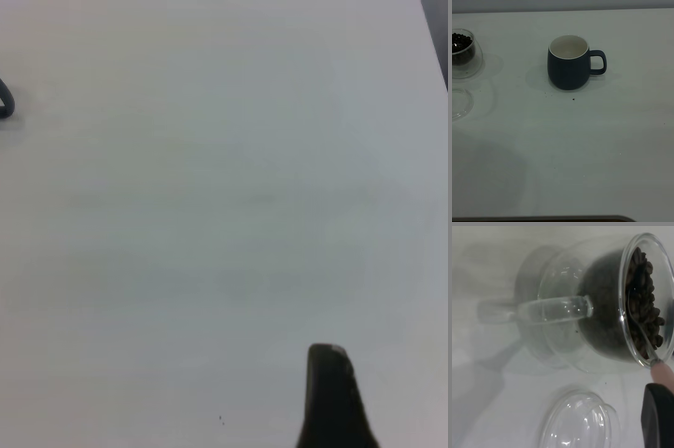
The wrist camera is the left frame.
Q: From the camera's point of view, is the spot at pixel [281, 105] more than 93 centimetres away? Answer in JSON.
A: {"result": false}
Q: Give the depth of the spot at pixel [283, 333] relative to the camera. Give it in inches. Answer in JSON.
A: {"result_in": 19}
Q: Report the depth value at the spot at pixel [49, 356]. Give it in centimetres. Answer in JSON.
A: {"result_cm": 47}
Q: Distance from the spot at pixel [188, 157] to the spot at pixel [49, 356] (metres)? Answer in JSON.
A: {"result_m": 0.23}
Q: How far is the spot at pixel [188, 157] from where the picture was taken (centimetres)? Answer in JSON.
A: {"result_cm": 57}
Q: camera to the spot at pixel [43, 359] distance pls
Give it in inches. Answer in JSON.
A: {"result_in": 18}
